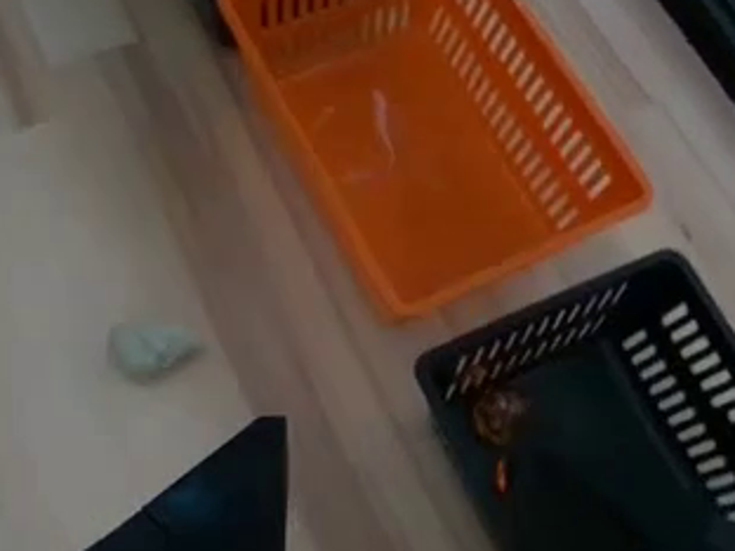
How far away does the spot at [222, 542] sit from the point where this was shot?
~67 mm
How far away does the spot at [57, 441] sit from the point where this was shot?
~276 mm
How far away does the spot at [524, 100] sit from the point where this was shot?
~333 mm
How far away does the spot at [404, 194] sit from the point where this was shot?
~340 mm
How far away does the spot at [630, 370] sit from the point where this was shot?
~319 mm
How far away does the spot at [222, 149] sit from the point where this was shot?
~337 mm
